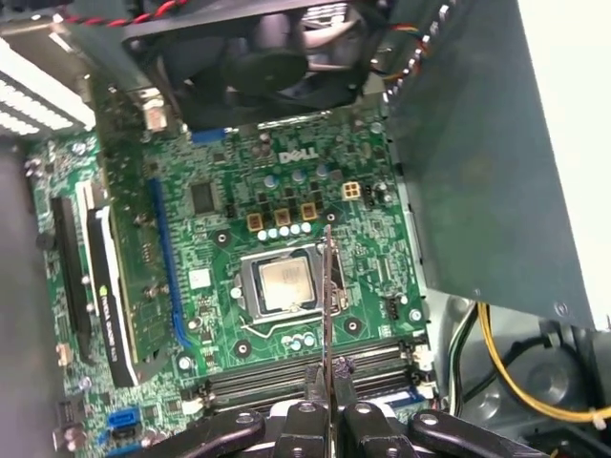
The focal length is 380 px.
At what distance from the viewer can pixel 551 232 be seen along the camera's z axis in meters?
0.130

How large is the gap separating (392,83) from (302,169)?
84 millimetres

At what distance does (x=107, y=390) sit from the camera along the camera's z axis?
0.246 metres

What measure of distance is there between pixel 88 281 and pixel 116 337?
7.8 cm

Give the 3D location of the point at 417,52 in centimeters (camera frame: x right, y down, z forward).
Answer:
(6.2, -9.9, 20.4)

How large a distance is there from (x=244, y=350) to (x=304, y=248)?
0.258 ft

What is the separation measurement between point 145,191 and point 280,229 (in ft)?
0.286

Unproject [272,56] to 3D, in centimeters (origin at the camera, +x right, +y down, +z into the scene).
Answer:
(-1.3, -7.1, 15.0)

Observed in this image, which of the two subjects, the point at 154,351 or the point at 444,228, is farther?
the point at 444,228

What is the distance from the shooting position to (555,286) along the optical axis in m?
0.133

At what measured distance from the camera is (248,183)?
260 mm

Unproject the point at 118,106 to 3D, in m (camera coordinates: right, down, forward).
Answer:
(-0.106, -0.073, 0.214)

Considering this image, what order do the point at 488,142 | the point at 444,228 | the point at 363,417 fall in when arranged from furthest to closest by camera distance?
the point at 444,228 → the point at 488,142 → the point at 363,417

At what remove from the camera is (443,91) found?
0.188 m

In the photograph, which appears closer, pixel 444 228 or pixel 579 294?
pixel 579 294

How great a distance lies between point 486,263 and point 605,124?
77mm

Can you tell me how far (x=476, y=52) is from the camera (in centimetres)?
15.3

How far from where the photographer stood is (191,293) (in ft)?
0.833

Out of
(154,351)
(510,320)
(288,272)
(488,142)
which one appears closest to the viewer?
(488,142)

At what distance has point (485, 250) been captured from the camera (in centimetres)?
17.8

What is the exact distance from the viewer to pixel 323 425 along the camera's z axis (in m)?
0.097
